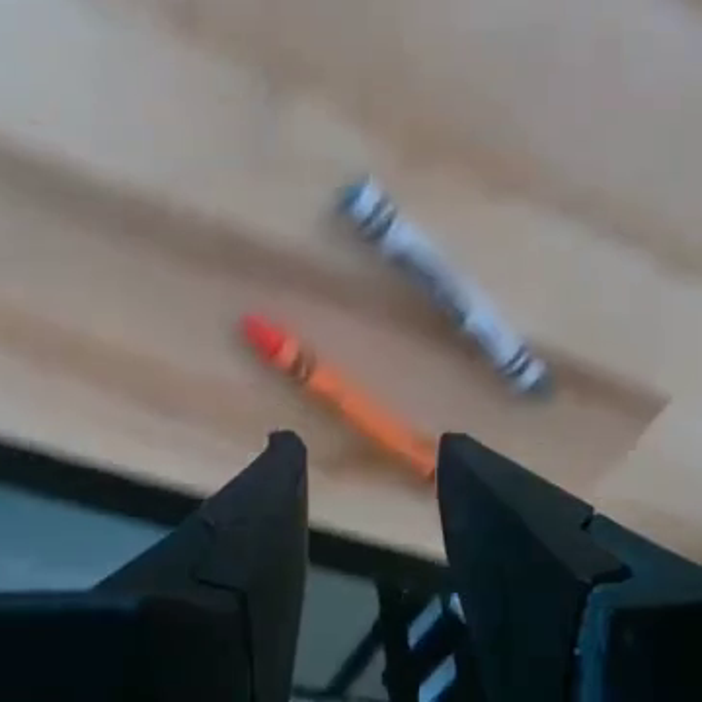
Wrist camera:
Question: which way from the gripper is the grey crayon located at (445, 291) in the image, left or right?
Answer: right

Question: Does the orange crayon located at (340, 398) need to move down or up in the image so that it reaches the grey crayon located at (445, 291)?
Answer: up

